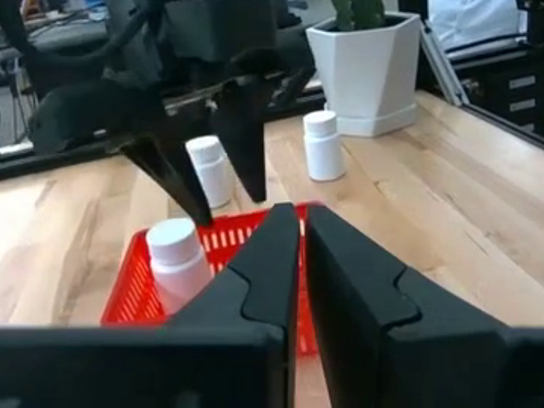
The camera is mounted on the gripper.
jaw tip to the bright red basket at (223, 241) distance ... 276 millimetres
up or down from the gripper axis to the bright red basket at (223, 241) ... down
